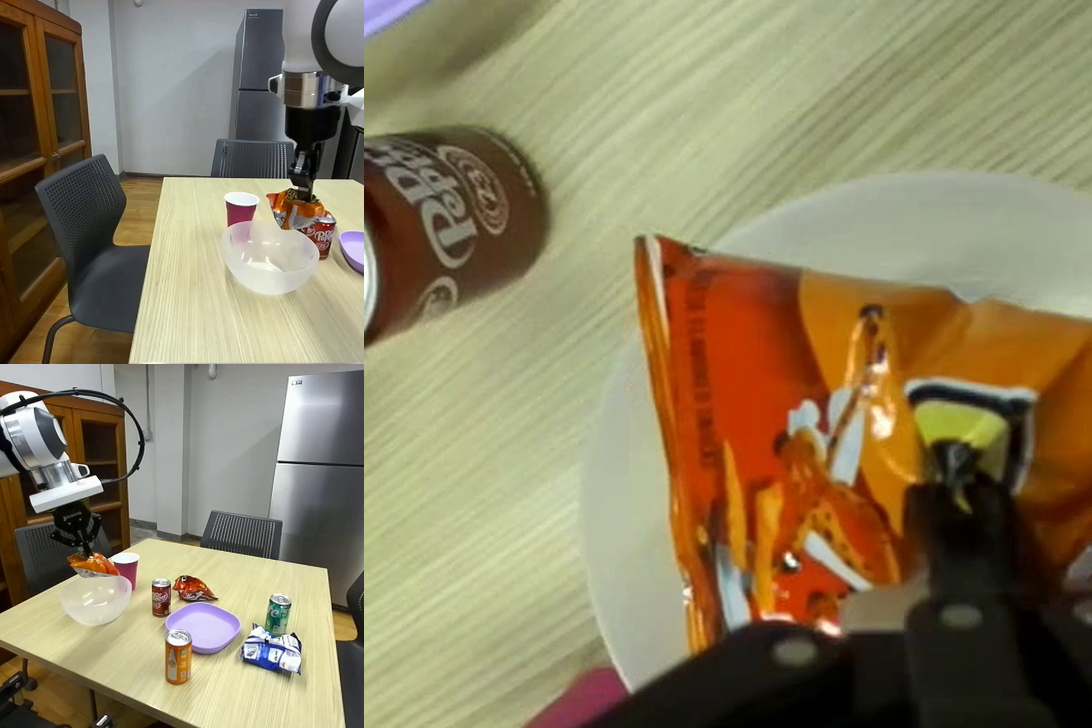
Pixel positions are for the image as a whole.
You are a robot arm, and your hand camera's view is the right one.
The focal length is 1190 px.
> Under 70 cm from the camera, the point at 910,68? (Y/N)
Y.
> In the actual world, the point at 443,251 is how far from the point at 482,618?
17.5 cm.
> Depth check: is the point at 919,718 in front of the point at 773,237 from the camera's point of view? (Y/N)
Y.
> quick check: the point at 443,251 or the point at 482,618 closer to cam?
The point at 443,251.
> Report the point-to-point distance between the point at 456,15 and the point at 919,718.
34.7 cm.
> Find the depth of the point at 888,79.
36.4 cm.
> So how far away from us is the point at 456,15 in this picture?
39.7 cm.
